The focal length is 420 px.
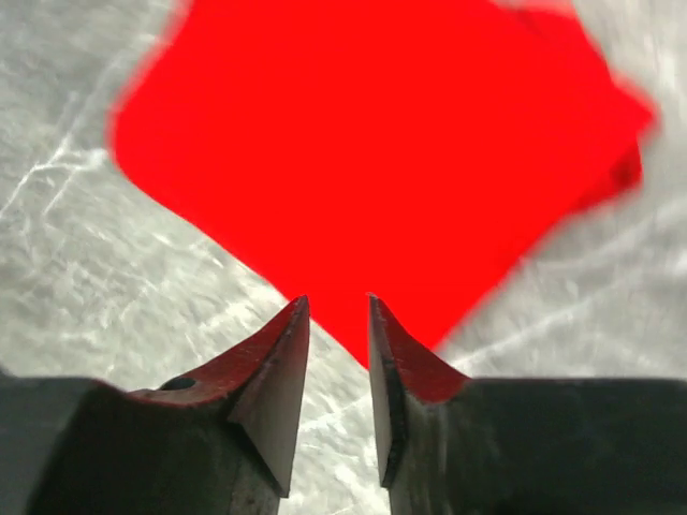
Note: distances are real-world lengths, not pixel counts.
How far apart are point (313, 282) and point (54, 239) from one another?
0.25 meters

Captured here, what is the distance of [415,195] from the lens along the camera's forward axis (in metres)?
0.22

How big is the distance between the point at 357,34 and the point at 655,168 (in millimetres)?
164

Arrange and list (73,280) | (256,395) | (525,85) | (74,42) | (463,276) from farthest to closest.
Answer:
(73,280) > (74,42) > (463,276) > (525,85) > (256,395)

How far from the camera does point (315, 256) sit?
0.25 m

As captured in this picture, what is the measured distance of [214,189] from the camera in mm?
252

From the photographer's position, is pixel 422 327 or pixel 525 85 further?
pixel 422 327

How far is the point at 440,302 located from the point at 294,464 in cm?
19.5

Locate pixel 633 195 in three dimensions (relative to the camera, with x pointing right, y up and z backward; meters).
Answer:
(0.146, 0.031, -0.216)

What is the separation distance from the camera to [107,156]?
309 millimetres

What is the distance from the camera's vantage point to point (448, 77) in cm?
20.0

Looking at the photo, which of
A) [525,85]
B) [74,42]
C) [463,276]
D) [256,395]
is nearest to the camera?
[256,395]

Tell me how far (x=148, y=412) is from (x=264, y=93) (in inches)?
8.49

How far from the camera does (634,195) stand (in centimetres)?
21.6

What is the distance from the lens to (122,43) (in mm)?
281

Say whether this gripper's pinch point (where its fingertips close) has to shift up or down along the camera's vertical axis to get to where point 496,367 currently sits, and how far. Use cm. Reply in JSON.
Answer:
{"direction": "down", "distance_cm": 5.1}

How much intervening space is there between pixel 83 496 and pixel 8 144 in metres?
0.41

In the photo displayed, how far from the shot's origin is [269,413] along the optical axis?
85 millimetres

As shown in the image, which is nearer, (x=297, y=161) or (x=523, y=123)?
(x=523, y=123)

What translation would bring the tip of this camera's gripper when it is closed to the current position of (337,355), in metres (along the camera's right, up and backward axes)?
(-0.005, -0.052, -0.145)

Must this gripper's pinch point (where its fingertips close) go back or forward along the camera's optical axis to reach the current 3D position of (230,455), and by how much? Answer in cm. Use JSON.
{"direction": "back", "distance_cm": 9.0}

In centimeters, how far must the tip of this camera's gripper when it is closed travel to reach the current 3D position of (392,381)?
7.2

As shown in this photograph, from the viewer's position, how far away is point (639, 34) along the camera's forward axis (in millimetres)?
198

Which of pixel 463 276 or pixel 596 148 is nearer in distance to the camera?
pixel 596 148

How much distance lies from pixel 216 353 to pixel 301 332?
22.3 centimetres

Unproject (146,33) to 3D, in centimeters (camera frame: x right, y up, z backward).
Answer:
(-13.5, 14.5, -27.4)

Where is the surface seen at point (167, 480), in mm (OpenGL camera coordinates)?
(-21, -26, -48)
